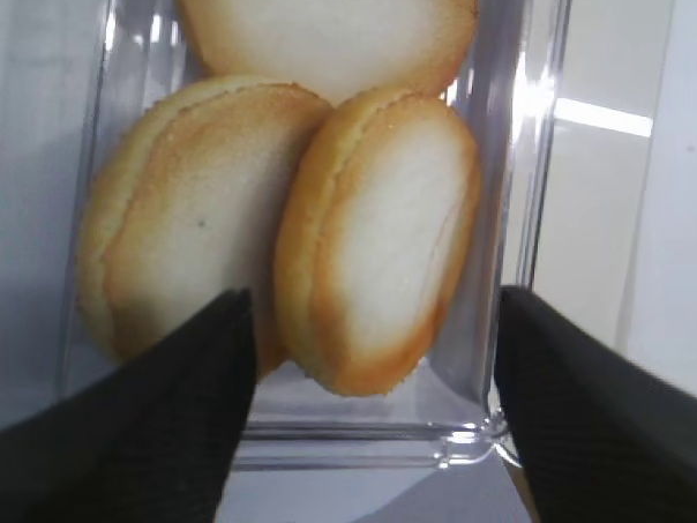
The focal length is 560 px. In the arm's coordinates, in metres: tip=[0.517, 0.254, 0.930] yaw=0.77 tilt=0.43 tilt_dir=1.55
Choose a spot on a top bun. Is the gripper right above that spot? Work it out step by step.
Top bun: pixel (342, 32)
Where the gripper would land: (339, 317)
Offset right in the picture ≈ 0.011 m
Offset up in the picture ≈ 0.082 m
Picture right, in the arm's axes = (cos(yaw), sin(yaw)) = (cos(0.77), sin(0.77)) = (0.718, 0.696)
Picture up, in the arm's axes = (-sin(yaw), cos(yaw)) = (-0.696, 0.718)
Move = offset right * picture right + offset up * picture up = 0.011 * (0.718, 0.696) + 0.082 * (-0.696, 0.718) = (-0.049, 0.067) m
New position = tip + move = (0.517, 0.254) + (-0.049, 0.067) = (0.468, 0.321) m
Length of the move = sqrt((-0.049)^2 + 0.067^2) = 0.083 m
Lined up (within 0.02 m)? 0.083 >= 0.02, so no
